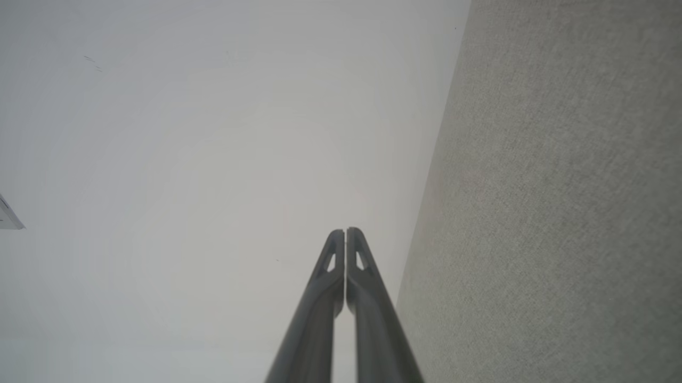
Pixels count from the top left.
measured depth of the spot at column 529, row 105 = 0.183 m.
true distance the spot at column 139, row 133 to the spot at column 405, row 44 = 0.517 m.
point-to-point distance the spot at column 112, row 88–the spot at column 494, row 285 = 0.642 m.
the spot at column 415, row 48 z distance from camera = 0.461 m.
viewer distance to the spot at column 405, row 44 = 0.458 m.
